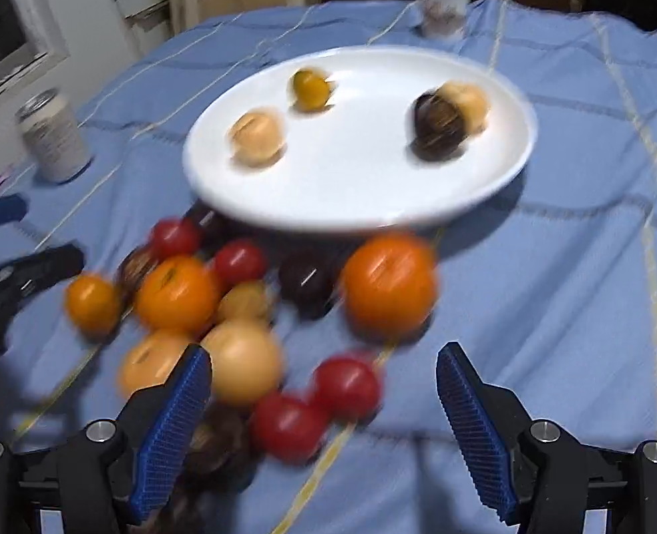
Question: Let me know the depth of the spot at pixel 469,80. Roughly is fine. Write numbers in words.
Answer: Three hundred eleven millimetres

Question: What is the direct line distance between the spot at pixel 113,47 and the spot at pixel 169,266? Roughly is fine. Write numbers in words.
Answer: One thousand five hundred twenty millimetres

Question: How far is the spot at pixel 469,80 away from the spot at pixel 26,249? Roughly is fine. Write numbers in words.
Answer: Four hundred twenty-four millimetres

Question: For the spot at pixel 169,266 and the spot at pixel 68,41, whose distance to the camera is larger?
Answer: The spot at pixel 68,41

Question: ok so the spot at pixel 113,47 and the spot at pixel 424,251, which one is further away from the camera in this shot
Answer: The spot at pixel 113,47

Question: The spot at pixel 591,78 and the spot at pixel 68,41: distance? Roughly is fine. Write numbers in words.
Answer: One thousand five hundred twenty millimetres

